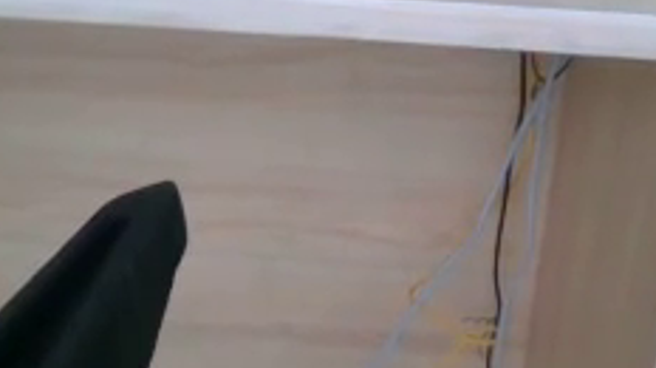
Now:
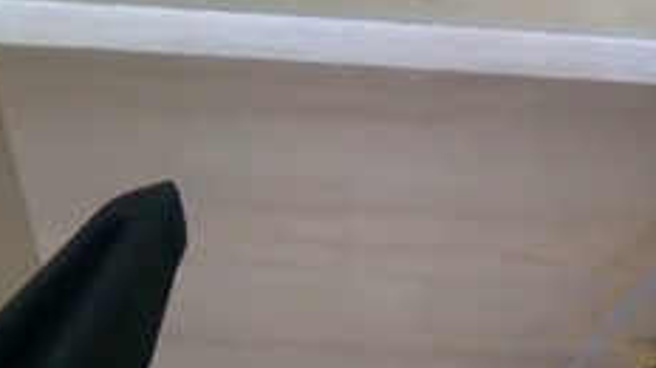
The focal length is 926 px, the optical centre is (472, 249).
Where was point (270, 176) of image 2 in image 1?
[85, 151]
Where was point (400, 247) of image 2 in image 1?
[223, 224]
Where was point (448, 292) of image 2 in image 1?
[277, 270]
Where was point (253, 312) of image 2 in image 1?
hidden
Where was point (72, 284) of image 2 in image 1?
on the gripper
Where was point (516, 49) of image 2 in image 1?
out of view
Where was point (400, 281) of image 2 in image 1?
[228, 258]
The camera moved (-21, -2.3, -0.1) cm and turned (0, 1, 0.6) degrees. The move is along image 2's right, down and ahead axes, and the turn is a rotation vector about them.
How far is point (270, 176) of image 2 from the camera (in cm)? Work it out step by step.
In image 1: (85, 151)
Lens distortion: small
With the camera's turn undone = (85, 151) rotated by (0, -1, -0.6) degrees = (65, 154)
Parallax in x = 65 − 270 = -205 px
Pixels from centre = 65 − 472 = -407 px
Depth = (focal length × move right − pixels from centre × move ahead) ÷ parallax = (926 × (-21) − (-407) × (-0.1)) ÷ (-205) = (-19446 − 40.7) ÷ (-205) = -19486.7 ÷ (-205) = 95.1 cm
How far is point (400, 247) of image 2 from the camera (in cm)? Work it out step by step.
In image 1: (223, 224)
Lens distortion: small
With the camera's turn undone = (223, 224) rotated by (0, -1, -0.6) degrees = (205, 227)
Parallax in x = 205 − 400 = -195 px
Pixels from centre = 205 − 472 = -267 px
Depth = (focal length × move right − pixels from centre × move ahead) ÷ parallax = (926 × (-21) − (-267) × (-0.1)) ÷ (-195) = (-19446 − 26.7) ÷ (-195) = -19472.7 ÷ (-195) = 99.9 cm
